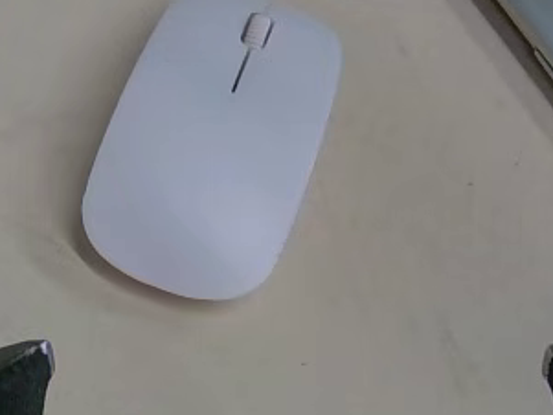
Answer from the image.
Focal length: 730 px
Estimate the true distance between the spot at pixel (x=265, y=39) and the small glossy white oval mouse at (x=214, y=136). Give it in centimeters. 3.9
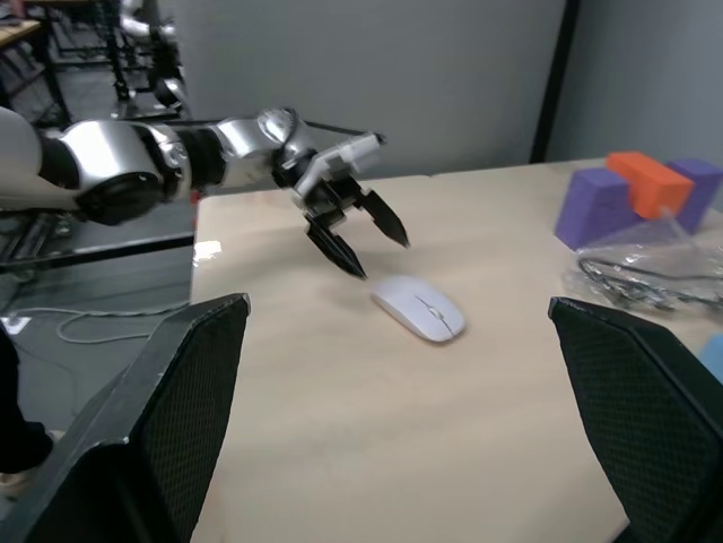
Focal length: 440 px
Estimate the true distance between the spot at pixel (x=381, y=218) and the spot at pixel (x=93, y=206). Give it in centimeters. 26.8
